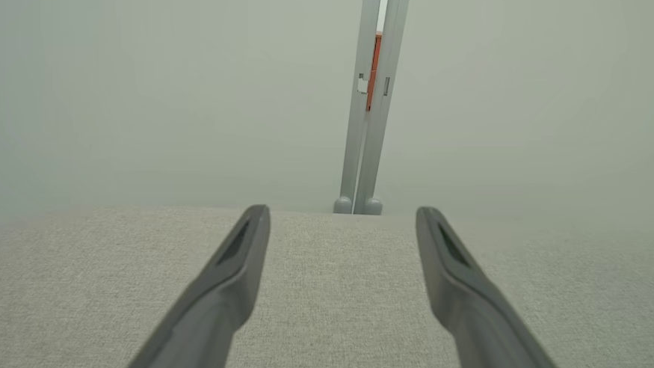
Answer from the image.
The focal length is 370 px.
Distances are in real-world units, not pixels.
**Question:** What is the Euclidean distance between point (443, 274) and point (54, 291)? Reply in plain English.
**Answer:** I get 13.3 inches.

**Question:** Which is nearer to the camera, would you say: point (54, 291) or point (630, 4)? Reply in plain English.
**Answer:** Point (54, 291), I think.

**Question:** Is point (126, 311) at less than 6 inches from the camera? (Y/N)
**Answer:** N

**Question:** Quick one: depth of point (98, 25)? Reply in plain English.
**Answer:** I'd say 24.7 inches.

**Question:** does point (7, 16) exceed 10 inches in distance from the camera
(Y/N)
**Answer:** Y

**Question:** Point (126, 311) to point (98, 25), how far? Reply in plain English.
**Answer:** My estimate is 21.9 inches.

**Question:** Could you tell me how far apart point (630, 4) and point (131, 59) really are? Reply in plain English.
**Answer:** That's roughly 37.7 inches.

**Question:** how far away is point (131, 59) from the camera in this shot
Reply in plain English.
**Answer:** Somewhere near 25.8 inches.

